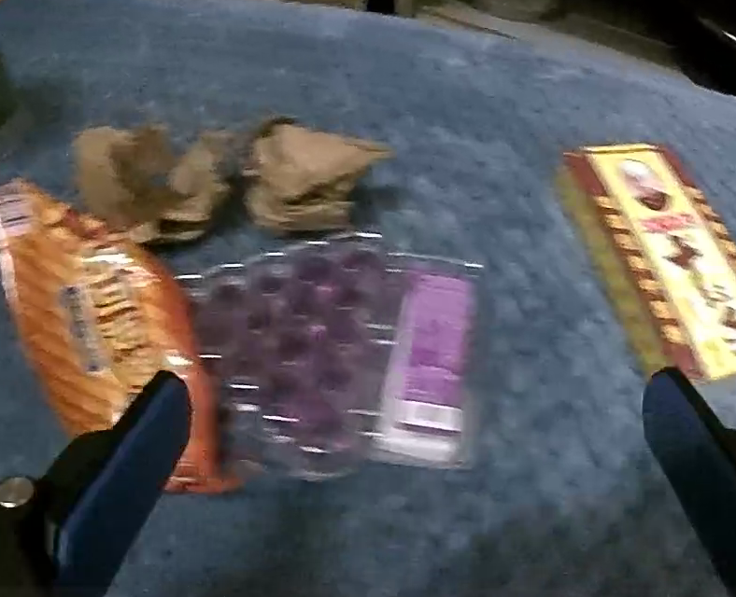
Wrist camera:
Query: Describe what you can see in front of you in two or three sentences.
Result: Several items lie on a blue, fabric-like surface: a shiny orange package, a clear plastic pack with purple contents and a purple label, and a long yellow and dark red box on the right. Two crumpled pieces of brown paper sit behind the packages. The two dark jaws of my gripper reach in from the lower left and lower right, and the picture is a little blurry.
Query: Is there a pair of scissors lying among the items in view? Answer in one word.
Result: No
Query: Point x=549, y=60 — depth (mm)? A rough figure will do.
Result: around 302 mm
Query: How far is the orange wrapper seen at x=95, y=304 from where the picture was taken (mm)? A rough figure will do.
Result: around 183 mm
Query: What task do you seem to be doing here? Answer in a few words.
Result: Probably picking up or sorting packages and litter
